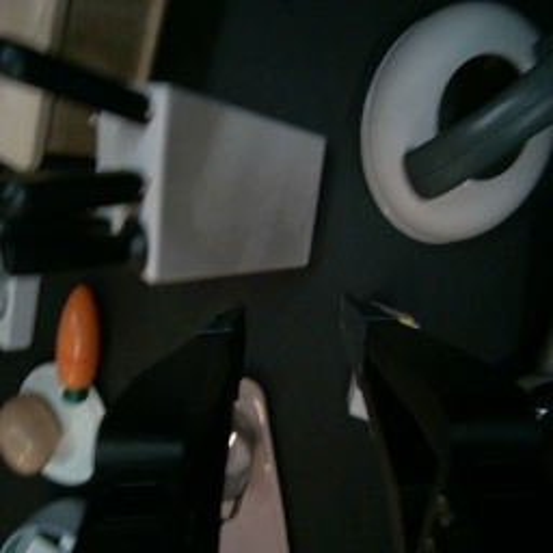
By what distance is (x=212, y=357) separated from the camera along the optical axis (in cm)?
9.8

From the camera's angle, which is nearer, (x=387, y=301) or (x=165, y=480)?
(x=165, y=480)

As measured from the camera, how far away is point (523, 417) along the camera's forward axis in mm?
71

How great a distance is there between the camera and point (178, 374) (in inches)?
3.49

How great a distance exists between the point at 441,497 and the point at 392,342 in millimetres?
34

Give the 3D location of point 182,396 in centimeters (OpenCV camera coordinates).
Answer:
(-2.3, 2.2, 8.0)

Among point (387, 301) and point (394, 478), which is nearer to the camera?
point (394, 478)

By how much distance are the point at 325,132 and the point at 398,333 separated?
19.9cm

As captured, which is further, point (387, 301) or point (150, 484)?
point (387, 301)

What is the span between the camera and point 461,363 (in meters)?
0.09

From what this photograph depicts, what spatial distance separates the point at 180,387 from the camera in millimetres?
84

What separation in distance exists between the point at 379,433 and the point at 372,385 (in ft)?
0.04

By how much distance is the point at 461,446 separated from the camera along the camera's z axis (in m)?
0.07

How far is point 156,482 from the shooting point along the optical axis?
7.0 cm

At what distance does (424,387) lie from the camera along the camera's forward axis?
0.08m

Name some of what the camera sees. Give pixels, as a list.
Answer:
- kettle (461, 115)
- white block (219, 184)

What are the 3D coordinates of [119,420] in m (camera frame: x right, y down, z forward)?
(-0.034, 0.024, 0.073)

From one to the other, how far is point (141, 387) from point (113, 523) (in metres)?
0.02
